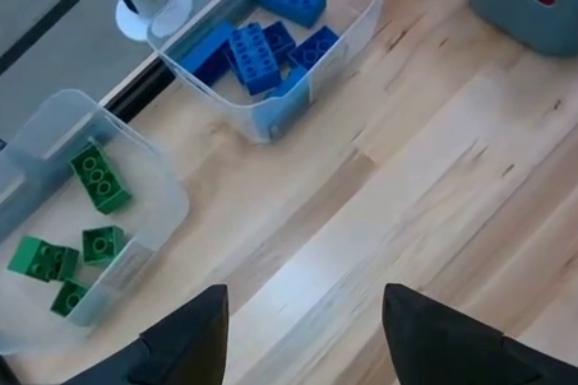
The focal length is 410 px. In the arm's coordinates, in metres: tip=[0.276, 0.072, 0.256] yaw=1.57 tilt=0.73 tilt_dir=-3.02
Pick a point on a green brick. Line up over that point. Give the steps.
Green brick: pixel (93, 171)
Where the gripper would land: (315, 366)
Offset right in the image ≈ -0.203 m
Offset up in the image ≈ 0.179 m
Image right, in the arm's axes = (cos(yaw), sin(yaw)) = (cos(1.57), sin(1.57)) = (0.001, 1.000)
Image up, in the arm's axes = (-sin(yaw), cos(yaw)) = (-1.000, 0.001)
Move = offset right × image right + offset up × image up = -0.203 × (0.001, 1.000) + 0.179 × (-1.000, 0.001) = (-0.179, -0.203) m
Goal = tip + move = (0.276, 0.072) + (-0.179, -0.203) = (0.097, -0.131) m
Distance to move = √((-0.179)² + (-0.203)²) = 0.271 m
Lined up before moving (within 0.02 m)? 0.271 ≥ 0.02, so no
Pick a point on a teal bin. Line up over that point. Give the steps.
Teal bin: pixel (559, 26)
Where the gripper would land: (315, 366)
Offset right in the image ≈ 0.214 m
Offset up in the image ≈ 0.259 m
Image right, in the arm's axes = (cos(yaw), sin(yaw)) = (cos(1.57), sin(1.57)) = (0.001, 1.000)
Image up, in the arm's axes = (-sin(yaw), cos(yaw)) = (-1.000, 0.001)
Move = offset right × image right + offset up × image up = 0.214 × (0.001, 1.000) + 0.259 × (-1.000, 0.001) = (-0.259, 0.214) m
Goal = tip + move = (0.276, 0.072) + (-0.259, 0.214) = (0.017, 0.286) m
Distance to move = √((-0.259)² + 0.214²) = 0.336 m
Lined up before moving (within 0.02 m)? 0.336 ≥ 0.02, so no
